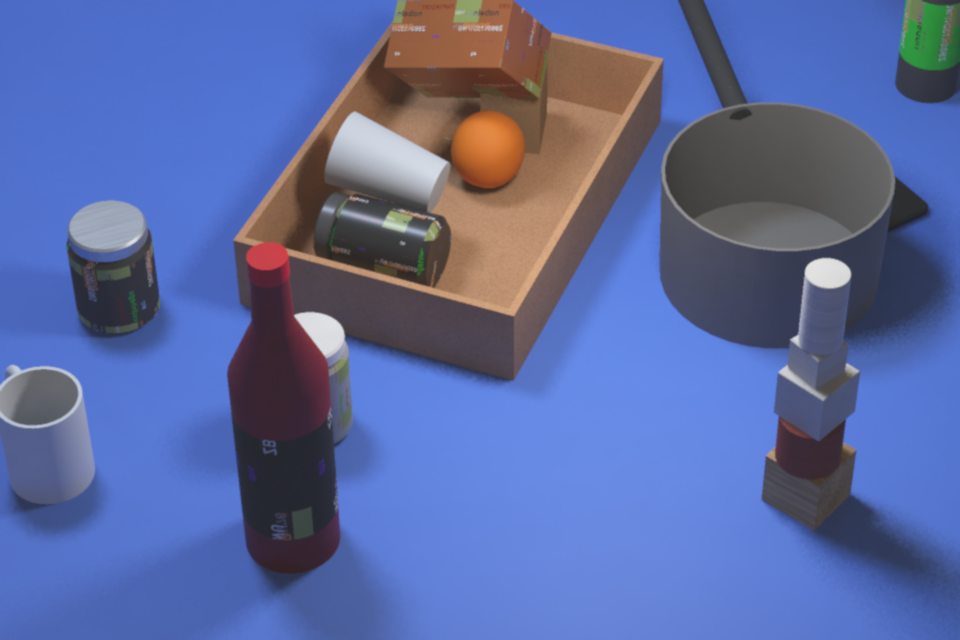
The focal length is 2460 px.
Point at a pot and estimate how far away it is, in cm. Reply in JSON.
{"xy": [766, 202], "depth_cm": 225.4}
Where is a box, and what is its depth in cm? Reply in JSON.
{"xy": [468, 48], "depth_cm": 220.8}
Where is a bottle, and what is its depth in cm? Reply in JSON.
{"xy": [282, 427], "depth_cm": 182.4}
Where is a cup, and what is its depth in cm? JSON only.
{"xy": [385, 165], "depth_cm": 214.6}
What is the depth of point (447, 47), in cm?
221.9
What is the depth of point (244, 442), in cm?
185.1
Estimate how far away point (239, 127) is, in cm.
234.9
